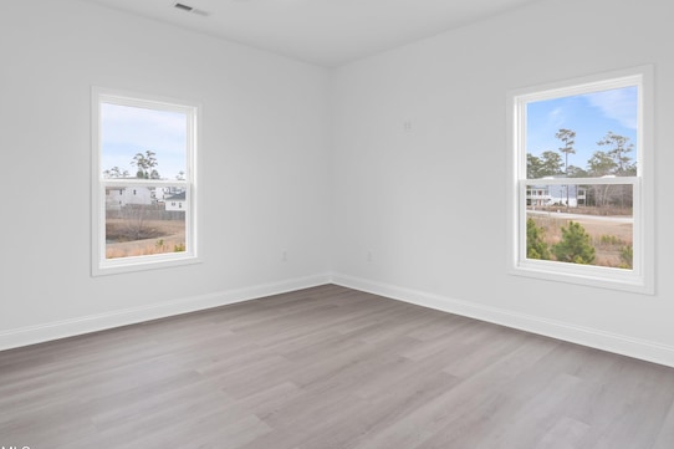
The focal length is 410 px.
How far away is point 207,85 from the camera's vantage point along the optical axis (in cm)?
442

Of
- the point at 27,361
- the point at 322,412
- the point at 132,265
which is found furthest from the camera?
the point at 132,265

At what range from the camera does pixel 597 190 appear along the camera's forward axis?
142 inches

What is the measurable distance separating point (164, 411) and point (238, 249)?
253 cm

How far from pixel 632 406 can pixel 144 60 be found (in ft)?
15.5

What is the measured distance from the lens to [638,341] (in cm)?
331

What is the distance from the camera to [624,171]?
344 cm

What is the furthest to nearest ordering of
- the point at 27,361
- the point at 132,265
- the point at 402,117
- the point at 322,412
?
1. the point at 402,117
2. the point at 132,265
3. the point at 27,361
4. the point at 322,412

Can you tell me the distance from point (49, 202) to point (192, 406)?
2.25 meters

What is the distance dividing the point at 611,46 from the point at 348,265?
362 cm

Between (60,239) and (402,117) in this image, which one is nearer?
(60,239)

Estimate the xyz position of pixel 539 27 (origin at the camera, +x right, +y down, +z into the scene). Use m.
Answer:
(1.79, -1.75, 3.72)

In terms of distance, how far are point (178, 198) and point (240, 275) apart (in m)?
1.15

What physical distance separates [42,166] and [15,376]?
1.67 m

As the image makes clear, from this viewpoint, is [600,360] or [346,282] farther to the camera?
[346,282]

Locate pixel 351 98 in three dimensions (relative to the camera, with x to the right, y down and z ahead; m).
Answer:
(0.18, -1.67, 5.45)

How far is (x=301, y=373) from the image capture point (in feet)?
9.67

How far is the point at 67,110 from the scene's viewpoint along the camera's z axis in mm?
3471

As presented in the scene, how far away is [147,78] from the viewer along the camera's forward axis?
3946 millimetres

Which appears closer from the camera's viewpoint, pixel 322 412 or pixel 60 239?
pixel 322 412

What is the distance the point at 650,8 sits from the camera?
3149 millimetres

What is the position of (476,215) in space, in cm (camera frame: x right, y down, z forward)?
(140, -9, 423)

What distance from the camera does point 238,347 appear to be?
339 cm
